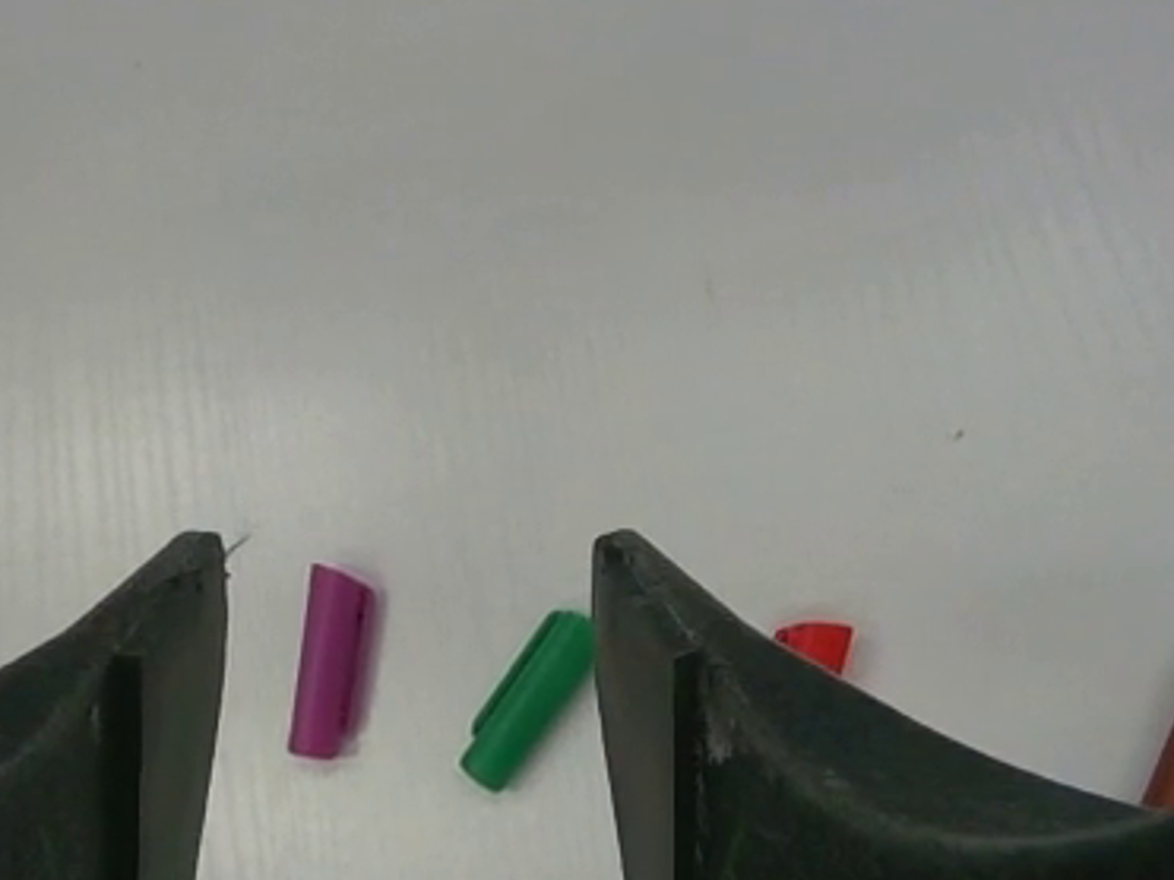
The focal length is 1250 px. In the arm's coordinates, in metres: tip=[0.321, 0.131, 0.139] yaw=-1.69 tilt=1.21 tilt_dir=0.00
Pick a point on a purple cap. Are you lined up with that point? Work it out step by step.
Purple cap: pixel (343, 603)
Where the gripper would land if lowered straight down: (595, 668)
Gap right in the picture: about -0.053 m
Gap up in the picture: about 0.016 m
Picture right, in the arm's axes = (cos(yaw), sin(yaw)) = (cos(-1.69), sin(-1.69)) = (-0.119, -0.993)
Picture up, in the arm's axes = (-sin(yaw), cos(yaw)) = (0.993, -0.119)
Move = gap right * picture right + gap up * picture up = -0.053 * (-0.119, -0.993) + 0.016 * (0.993, -0.119) = (0.022, 0.051) m
Target = tip + move = (0.321, 0.131) + (0.022, 0.051) = (0.343, 0.182) m
Distance to move = sqrt(0.022^2 + 0.051^2) = 0.056 m
Lined up (within 0.02 m)? 0.056 >= 0.02, so no
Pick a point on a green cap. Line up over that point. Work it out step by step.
Green cap: pixel (555, 663)
Where the gripper would land if lowered straight down: (595, 668)
Gap right in the picture: about -0.007 m
Gap up in the picture: about 0.000 m
Picture right, in the arm's axes = (cos(yaw), sin(yaw)) = (cos(-1.69), sin(-1.69)) = (-0.119, -0.993)
Picture up, in the arm's axes = (-sin(yaw), cos(yaw)) = (0.993, -0.119)
Move = gap right * picture right + gap up * picture up = -0.007 * (-0.119, -0.993) + 0.000 * (0.993, -0.119) = (0.001, 0.007) m
Target = tip + move = (0.321, 0.131) + (0.001, 0.007) = (0.322, 0.138) m
Distance to move = sqrt(0.001^2 + 0.007^2) = 0.007 m
Lined up before moving (within 0.02 m)? 0.007 < 0.02, so yes
